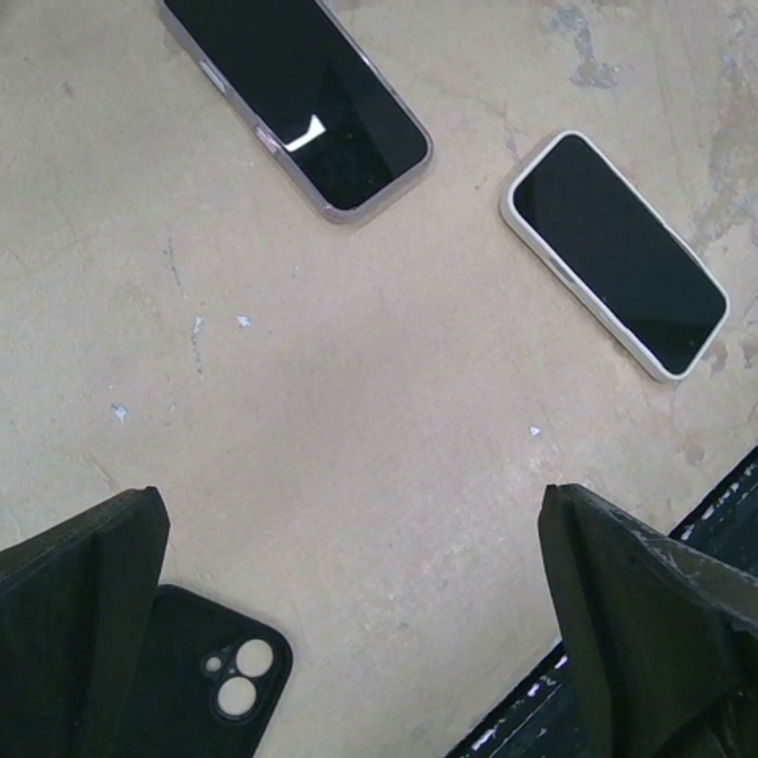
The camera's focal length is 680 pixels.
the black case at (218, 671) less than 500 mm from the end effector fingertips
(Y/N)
Y
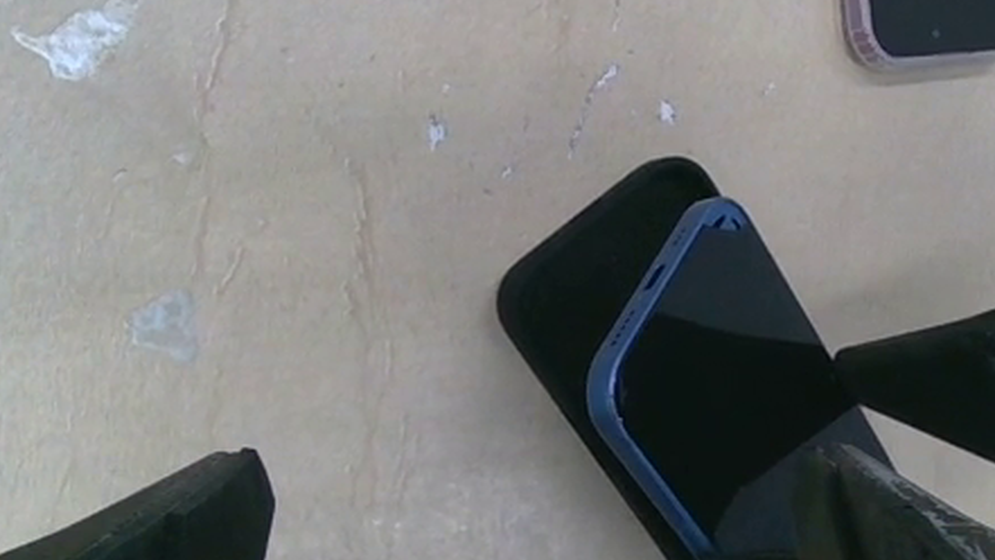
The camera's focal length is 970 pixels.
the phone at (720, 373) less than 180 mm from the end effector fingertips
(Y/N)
Y
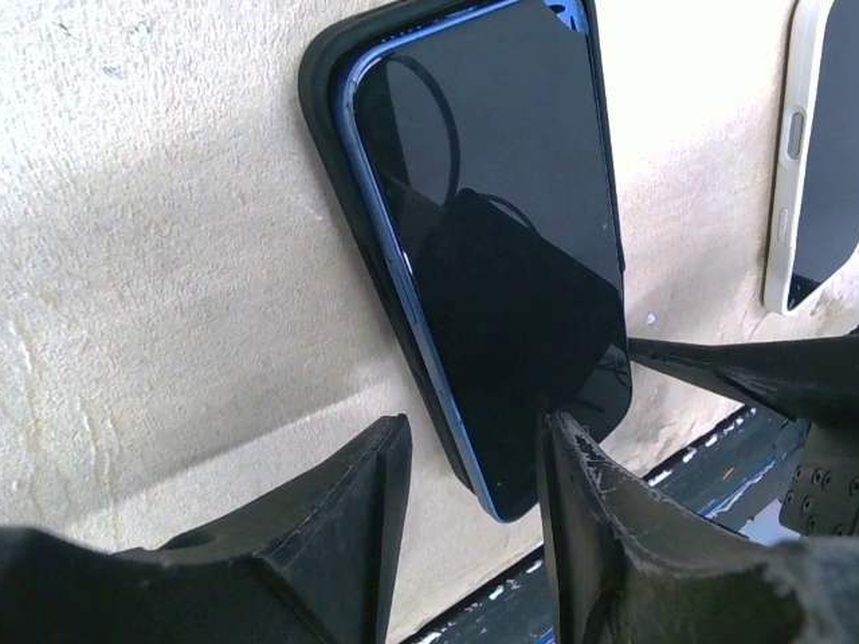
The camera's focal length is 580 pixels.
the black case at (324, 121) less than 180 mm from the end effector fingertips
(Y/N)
Y
